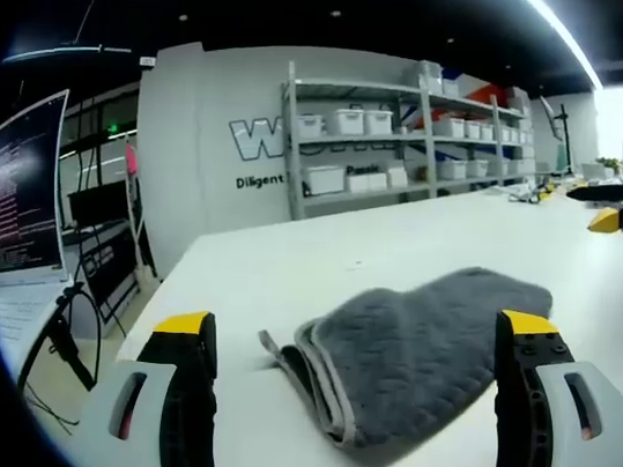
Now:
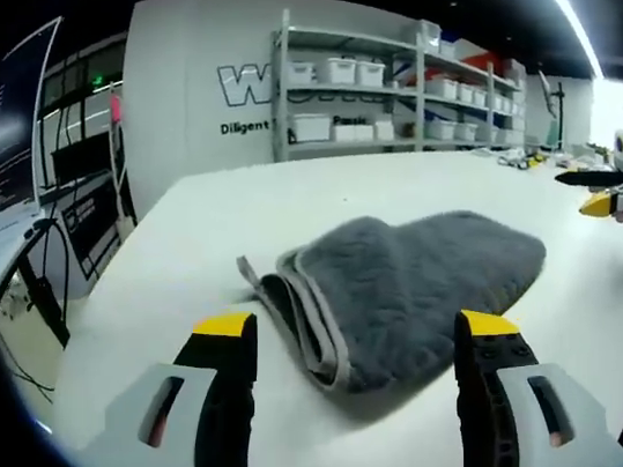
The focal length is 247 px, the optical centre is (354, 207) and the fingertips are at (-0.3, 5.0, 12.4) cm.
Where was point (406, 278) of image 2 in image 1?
[410, 346]
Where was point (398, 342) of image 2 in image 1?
[398, 408]
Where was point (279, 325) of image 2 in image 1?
[299, 390]
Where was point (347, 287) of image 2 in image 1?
[357, 358]
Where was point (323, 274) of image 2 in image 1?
[336, 346]
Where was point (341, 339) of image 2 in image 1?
[349, 407]
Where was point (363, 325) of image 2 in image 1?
[369, 393]
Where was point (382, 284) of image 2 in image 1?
[387, 356]
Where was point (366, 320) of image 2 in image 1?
[372, 389]
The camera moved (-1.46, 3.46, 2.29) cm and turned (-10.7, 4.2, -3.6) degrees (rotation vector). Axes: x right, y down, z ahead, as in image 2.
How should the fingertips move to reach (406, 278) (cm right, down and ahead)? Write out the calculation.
In image 1: (410, 346)
Lens distortion: too large to triangulate
Depth ≈ 21.1 cm
Right of the camera ≈ 4.6 cm
Down from the camera ≈ 6.3 cm
From the fingertips = (right, down, depth) - fingertips = (4.6, 6.3, 21.1) - (-0.3, 5.0, 12.4) = (4.9, 1.3, 8.7) cm
Between the fingers? no
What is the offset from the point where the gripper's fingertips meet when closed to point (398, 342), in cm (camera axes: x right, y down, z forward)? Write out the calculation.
In image 1: (398, 408)
Lens distortion: too large to triangulate
Depth ≈ 14.1 cm
Right of the camera ≈ 2.8 cm
Down from the camera ≈ 8.7 cm
From the fingertips = (right, down, depth) - fingertips = (2.8, 8.7, 14.1) - (-0.3, 5.0, 12.4) = (3.1, 3.7, 1.7) cm
Between the fingers? no
